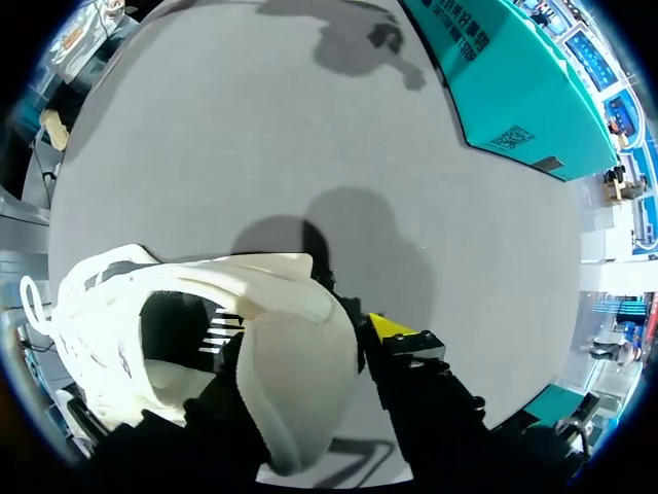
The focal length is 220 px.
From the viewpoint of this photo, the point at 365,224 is 16.3cm away.
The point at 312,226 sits 15.8cm from the camera.
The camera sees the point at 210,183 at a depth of 15.1cm.
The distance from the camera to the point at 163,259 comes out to 14.1cm.
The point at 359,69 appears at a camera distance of 17.7cm.
